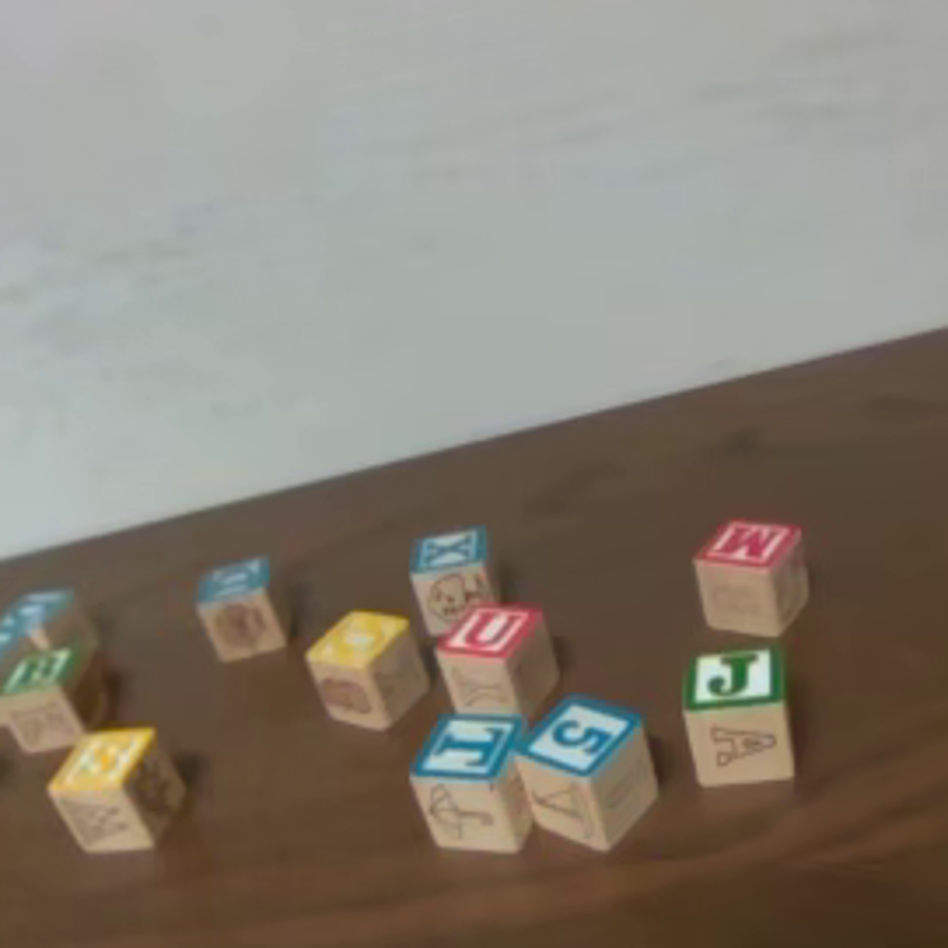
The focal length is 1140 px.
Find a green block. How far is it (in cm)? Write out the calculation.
Location: (732, 676)
Endpoints: (688, 683), (782, 674)
Size in the image = √((782 − 688)² + (683 − 674)²) = 94 px
Physical size ≈ 2.9 cm
Distance from the camera = focal length × physical size / size in the image = 1140 × 2.9 / 94 = 35.2 cm
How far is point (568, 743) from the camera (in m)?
0.34
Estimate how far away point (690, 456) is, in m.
0.55
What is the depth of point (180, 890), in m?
0.37
